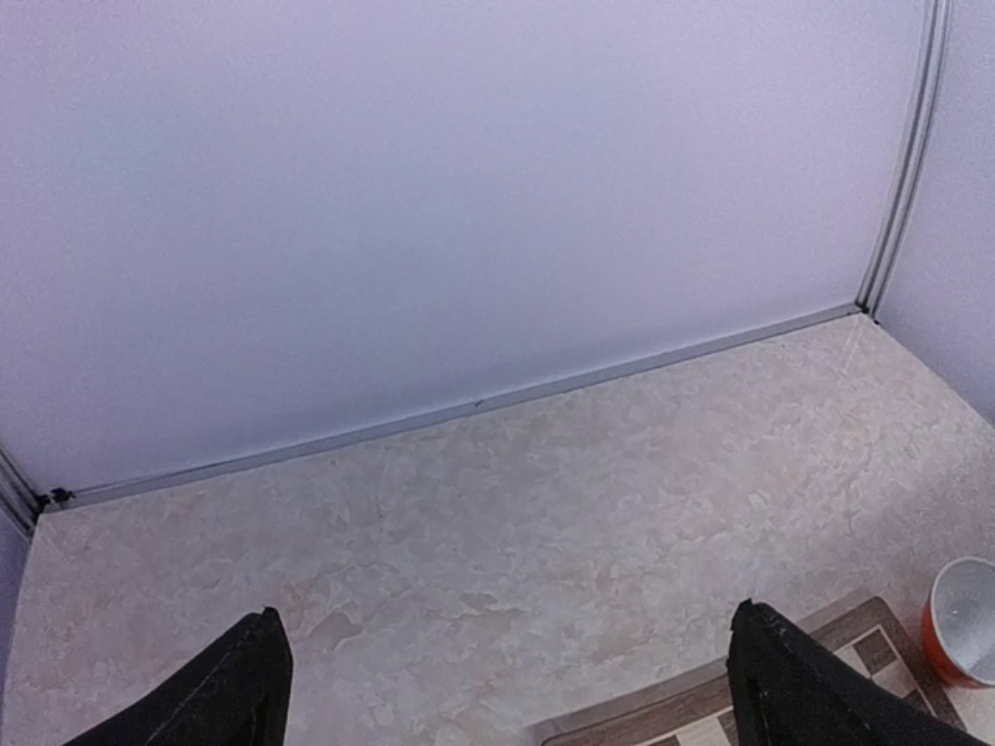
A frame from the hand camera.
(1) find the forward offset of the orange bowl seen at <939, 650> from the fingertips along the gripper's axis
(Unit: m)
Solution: 0.092 metres
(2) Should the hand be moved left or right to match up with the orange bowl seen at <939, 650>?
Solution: Right
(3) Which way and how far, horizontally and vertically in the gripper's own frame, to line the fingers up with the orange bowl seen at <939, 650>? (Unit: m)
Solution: 0.318 metres to the right; 0.212 metres down
